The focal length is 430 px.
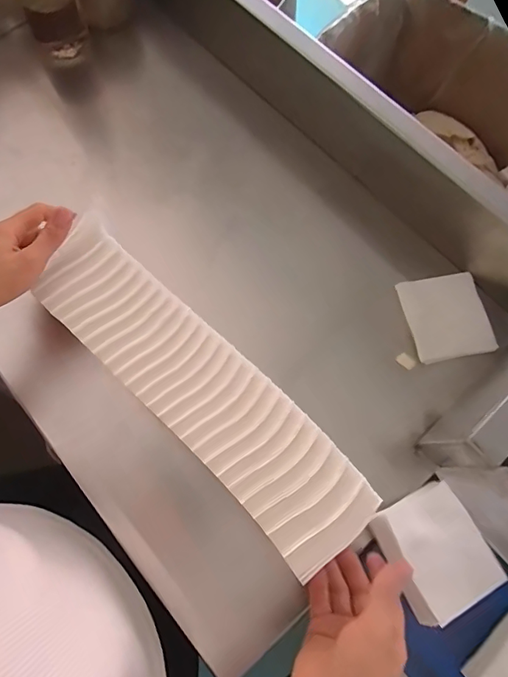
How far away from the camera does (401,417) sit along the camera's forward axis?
20.00 inches

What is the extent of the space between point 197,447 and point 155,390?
0.207ft

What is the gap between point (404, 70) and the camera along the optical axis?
928 mm

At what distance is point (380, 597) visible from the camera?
35.9 cm

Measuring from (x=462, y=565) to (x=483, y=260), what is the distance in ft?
1.063

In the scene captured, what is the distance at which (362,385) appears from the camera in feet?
1.690

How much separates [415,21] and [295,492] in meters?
0.921

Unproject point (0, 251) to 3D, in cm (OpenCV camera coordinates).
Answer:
(-23.4, -8.2, 37.2)

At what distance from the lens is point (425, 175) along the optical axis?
539 millimetres

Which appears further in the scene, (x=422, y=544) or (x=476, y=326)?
(x=476, y=326)

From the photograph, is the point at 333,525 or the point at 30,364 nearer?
the point at 333,525

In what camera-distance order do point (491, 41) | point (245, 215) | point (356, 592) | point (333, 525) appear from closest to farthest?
point (333, 525) < point (356, 592) < point (245, 215) < point (491, 41)

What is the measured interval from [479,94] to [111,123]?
2.453 ft

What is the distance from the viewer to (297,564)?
14.53 inches

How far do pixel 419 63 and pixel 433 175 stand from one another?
1.786ft

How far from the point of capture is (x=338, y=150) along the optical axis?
2.032ft

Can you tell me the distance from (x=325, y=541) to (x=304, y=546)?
18 millimetres

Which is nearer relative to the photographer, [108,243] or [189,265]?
[108,243]

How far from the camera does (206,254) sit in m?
0.558

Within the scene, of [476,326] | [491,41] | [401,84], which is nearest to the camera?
[476,326]

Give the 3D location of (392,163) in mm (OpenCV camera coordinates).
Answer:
(174, -230, 569)

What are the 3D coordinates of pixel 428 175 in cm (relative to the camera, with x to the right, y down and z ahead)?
(20.5, -20.1, 53.5)

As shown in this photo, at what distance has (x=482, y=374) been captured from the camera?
525 millimetres
